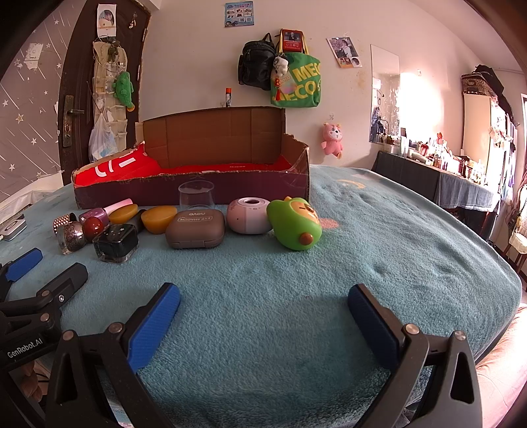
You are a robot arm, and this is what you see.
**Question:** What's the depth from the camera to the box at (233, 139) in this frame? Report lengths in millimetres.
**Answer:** About 426 mm

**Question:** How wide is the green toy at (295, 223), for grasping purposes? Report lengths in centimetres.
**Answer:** About 3.4 cm

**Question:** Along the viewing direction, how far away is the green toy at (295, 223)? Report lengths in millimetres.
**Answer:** About 141 mm

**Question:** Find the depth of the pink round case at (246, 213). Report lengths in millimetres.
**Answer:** About 166 mm

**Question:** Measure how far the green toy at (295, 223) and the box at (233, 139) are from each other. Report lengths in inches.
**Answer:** About 14.2 in

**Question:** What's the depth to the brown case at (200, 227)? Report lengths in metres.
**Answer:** About 0.150 m

